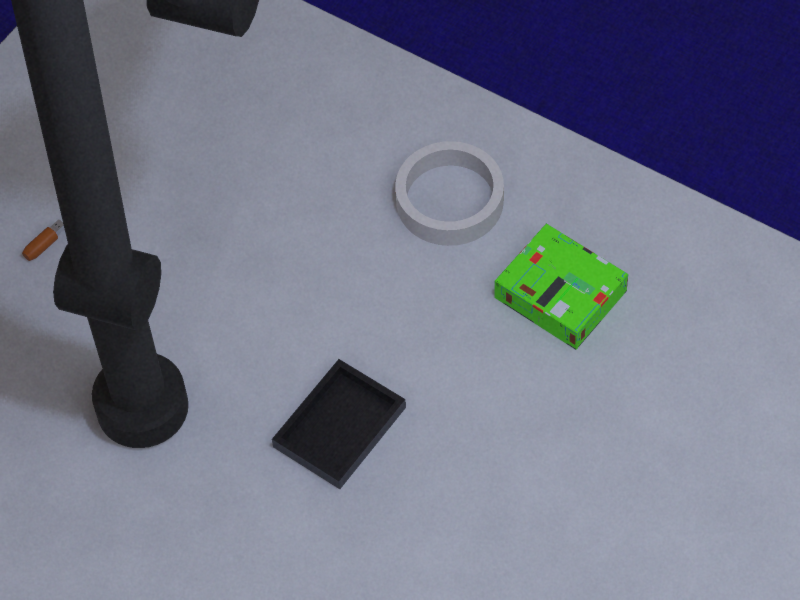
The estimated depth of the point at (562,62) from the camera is 2.79 m.
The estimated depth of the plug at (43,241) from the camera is 1.87 m.
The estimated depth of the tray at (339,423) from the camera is 1.78 m.
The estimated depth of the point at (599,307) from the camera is 1.80 m.
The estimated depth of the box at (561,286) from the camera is 1.81 m.
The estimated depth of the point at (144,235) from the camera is 1.89 m.
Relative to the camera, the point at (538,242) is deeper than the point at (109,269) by 0.25 m.
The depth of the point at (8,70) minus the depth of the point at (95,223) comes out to 0.46 m.
